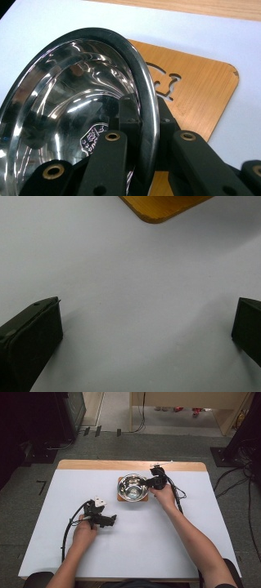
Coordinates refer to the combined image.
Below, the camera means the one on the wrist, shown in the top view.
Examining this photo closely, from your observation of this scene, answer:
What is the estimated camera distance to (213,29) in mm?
156

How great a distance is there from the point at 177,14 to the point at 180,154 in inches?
6.21

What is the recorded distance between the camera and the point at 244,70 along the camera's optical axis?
13.2 centimetres

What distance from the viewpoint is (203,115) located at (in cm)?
12.8

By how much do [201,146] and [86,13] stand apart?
24.5 cm

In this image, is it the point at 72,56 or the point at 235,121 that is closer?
the point at 235,121

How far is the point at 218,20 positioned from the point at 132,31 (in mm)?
85

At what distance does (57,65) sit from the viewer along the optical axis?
0.16 metres

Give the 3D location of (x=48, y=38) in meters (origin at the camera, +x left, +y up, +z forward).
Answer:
(0.124, 0.091, 0.264)

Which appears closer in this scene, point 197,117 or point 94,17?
point 197,117

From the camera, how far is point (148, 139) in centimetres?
7.4

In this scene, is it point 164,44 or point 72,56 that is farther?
point 164,44

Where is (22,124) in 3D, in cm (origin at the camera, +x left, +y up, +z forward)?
(10.1, -2.5, 16.2)

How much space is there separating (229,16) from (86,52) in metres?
0.15

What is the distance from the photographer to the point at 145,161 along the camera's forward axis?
72 millimetres

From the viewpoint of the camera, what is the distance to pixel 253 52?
135mm

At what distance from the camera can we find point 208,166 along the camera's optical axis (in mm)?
56
